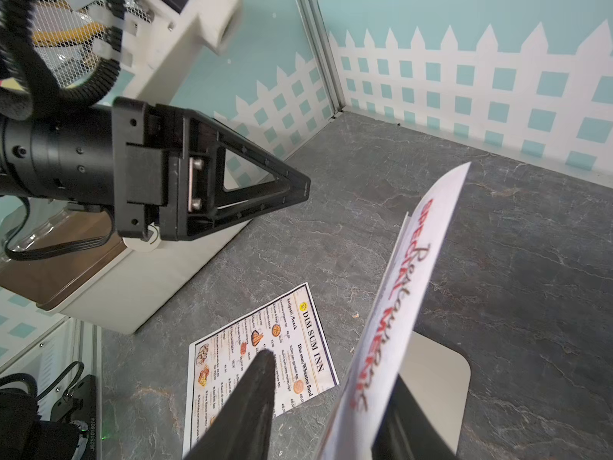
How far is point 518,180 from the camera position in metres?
0.358

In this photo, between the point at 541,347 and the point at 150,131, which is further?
the point at 541,347

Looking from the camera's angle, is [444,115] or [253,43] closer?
[444,115]

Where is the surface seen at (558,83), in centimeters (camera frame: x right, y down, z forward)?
(33.4, -18.1, 31.7)

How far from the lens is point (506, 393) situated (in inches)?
9.51

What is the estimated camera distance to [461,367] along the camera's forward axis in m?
0.262

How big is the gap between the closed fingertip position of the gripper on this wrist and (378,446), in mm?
34

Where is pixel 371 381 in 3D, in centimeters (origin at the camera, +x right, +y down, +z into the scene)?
(1.7, 3.6, 6.6)

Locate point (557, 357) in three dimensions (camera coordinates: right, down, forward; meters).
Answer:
(0.244, 0.115, 0.241)

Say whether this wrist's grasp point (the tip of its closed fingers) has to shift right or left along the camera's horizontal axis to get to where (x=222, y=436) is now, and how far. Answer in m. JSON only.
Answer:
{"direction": "left", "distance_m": 0.024}

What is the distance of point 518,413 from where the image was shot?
0.759 ft

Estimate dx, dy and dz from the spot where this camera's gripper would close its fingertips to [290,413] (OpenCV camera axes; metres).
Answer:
(-0.024, 0.151, 0.212)

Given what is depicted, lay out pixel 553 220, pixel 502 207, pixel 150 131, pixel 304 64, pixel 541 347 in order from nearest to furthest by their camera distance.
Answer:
1. pixel 150 131
2. pixel 541 347
3. pixel 553 220
4. pixel 502 207
5. pixel 304 64

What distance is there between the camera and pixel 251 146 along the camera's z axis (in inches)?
5.89

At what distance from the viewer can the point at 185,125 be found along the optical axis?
0.422ft

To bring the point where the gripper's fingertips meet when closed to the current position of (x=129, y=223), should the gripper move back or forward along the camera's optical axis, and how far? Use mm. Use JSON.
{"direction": "forward", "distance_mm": 37}

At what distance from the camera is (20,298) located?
54.2 centimetres

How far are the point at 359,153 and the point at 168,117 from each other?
0.450 metres

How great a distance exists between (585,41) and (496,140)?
6.59 inches

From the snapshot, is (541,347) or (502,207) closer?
(541,347)

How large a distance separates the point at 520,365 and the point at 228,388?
0.343 metres

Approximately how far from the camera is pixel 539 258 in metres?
0.293

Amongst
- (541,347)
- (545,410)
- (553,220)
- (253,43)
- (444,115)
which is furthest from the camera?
(253,43)

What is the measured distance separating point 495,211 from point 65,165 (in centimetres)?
44.5

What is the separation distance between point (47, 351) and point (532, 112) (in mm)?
959

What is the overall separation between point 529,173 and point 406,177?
0.174m

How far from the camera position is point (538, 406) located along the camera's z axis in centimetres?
22.8
